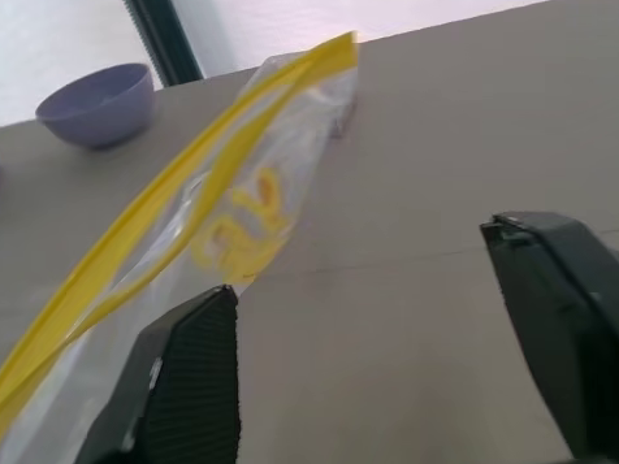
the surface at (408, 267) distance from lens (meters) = 0.261
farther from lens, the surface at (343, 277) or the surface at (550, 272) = surface at (343, 277)
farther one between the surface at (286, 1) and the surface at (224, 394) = surface at (286, 1)
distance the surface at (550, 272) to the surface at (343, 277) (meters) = 0.195
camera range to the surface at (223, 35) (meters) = 0.757
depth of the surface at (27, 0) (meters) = 0.757
